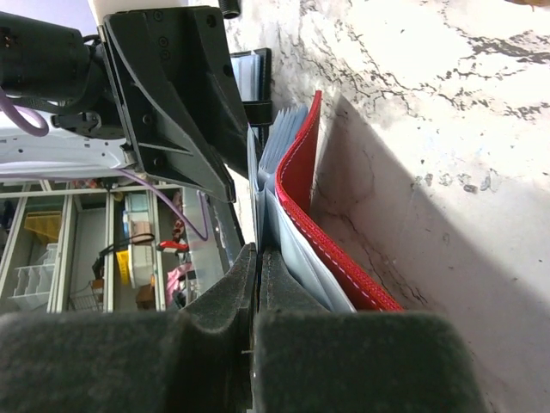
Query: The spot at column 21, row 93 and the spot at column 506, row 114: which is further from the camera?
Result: The spot at column 21, row 93.
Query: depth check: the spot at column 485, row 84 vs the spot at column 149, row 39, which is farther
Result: The spot at column 149, row 39.
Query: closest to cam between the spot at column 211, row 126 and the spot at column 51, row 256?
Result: The spot at column 211, row 126.
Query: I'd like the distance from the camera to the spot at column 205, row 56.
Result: 22 cm.
